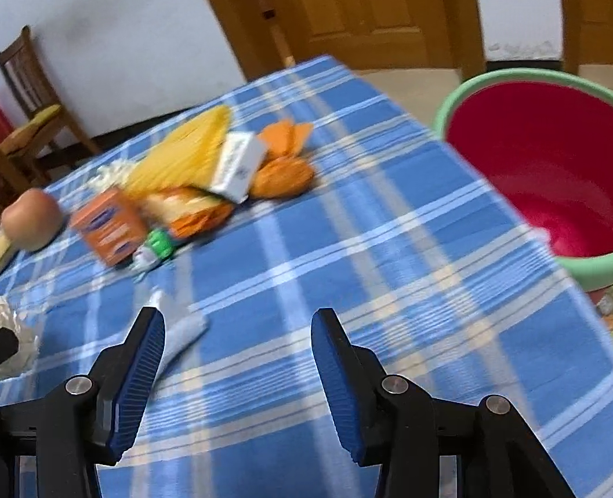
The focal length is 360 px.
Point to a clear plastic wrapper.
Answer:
(174, 337)

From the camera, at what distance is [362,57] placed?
147.9 centimetres

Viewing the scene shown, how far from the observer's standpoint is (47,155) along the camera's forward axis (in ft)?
5.766

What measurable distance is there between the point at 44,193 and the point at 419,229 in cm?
37.3

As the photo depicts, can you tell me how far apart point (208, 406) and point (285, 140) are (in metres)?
0.197

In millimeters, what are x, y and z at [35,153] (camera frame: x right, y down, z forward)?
(-1270, -443, 1301)

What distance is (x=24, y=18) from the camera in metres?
1.087

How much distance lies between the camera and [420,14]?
1.208 metres

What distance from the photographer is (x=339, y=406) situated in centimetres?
8.7

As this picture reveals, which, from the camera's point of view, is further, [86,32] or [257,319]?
[86,32]

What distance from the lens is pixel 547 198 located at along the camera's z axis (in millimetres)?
413

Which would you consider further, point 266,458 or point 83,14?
point 83,14

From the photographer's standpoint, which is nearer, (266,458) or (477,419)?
(477,419)

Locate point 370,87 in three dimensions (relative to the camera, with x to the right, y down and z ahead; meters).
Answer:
(0.072, -0.165, 0.344)

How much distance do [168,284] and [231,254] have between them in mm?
51

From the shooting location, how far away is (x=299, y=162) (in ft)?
0.844

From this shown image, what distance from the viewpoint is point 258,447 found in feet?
0.510

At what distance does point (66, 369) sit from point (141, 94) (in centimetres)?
165.5
